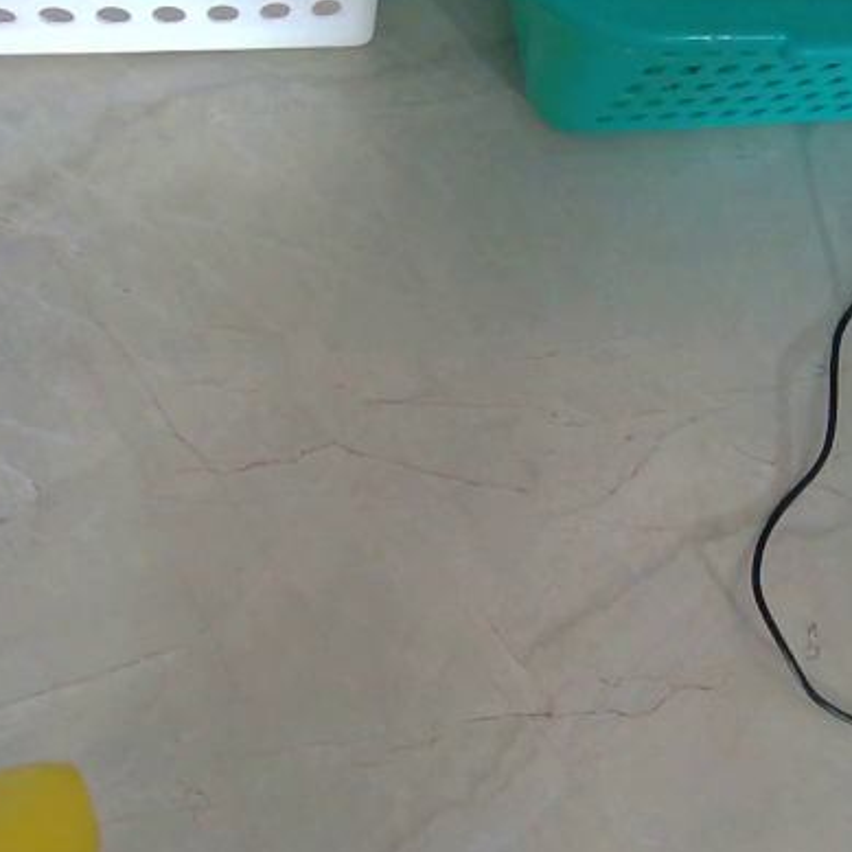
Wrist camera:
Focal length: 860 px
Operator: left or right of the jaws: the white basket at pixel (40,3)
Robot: Left.
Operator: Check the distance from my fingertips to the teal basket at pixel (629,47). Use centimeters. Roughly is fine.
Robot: Roughly 15 cm.
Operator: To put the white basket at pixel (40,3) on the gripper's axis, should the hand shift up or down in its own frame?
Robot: Up.
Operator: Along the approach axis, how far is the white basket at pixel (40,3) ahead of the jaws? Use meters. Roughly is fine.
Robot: Roughly 0.19 m.
